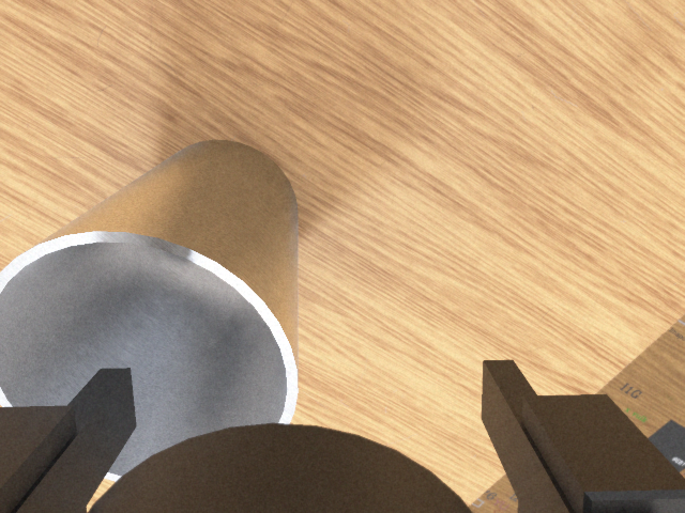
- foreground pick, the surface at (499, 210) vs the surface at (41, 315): the surface at (41, 315)
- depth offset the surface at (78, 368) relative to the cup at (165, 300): -4.7 centimetres
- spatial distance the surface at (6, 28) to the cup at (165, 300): 12.2 centimetres
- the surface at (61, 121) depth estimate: 26.5 centimetres
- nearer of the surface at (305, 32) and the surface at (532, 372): the surface at (305, 32)
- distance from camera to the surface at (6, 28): 24.8 centimetres
